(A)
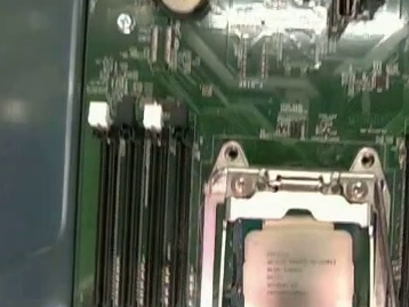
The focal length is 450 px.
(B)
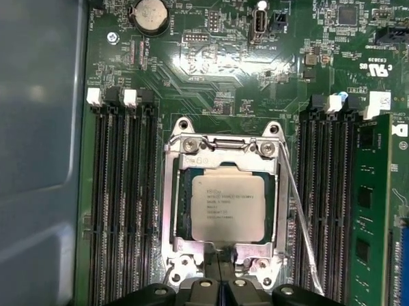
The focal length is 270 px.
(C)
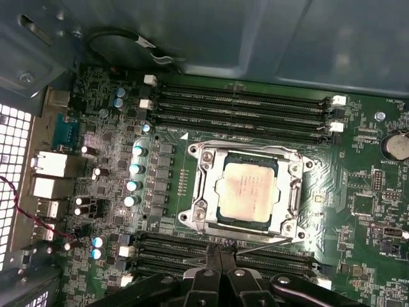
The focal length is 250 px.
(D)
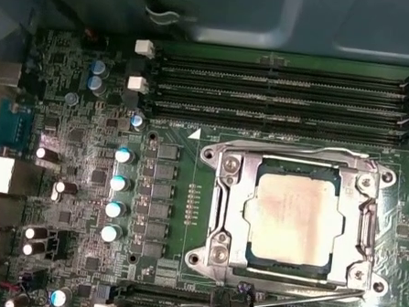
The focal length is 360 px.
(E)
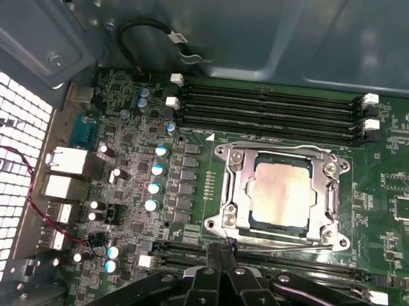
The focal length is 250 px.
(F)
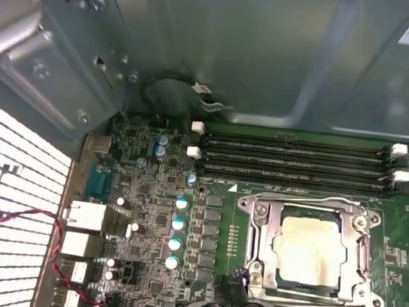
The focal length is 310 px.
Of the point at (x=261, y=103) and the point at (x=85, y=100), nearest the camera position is the point at (x=85, y=100).
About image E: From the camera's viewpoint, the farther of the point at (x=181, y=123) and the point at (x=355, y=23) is the point at (x=181, y=123).
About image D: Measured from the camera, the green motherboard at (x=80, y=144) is 8.0in away.
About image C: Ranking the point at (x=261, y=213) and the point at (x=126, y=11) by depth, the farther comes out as the point at (x=261, y=213).
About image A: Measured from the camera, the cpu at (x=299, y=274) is 6.9in away.
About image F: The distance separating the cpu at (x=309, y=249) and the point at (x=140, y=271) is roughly 4.6in.
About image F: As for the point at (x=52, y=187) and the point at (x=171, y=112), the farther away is the point at (x=171, y=112).
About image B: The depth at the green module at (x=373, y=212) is 5.7in.
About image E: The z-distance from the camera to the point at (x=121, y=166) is 7.9in.
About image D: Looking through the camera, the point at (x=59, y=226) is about 7.7in away.
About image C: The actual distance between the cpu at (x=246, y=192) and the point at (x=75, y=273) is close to 6.2in.
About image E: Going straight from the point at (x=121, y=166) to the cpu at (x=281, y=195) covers 4.9in.
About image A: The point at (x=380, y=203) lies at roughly 6.9in from the camera.
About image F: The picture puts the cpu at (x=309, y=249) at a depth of 7.9in.
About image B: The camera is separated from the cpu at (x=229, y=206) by 6.3in.
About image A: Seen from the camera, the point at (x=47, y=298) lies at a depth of 7.0in.
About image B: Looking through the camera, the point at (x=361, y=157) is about 6.2in away.
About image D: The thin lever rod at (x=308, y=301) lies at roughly 7.1in from the camera.
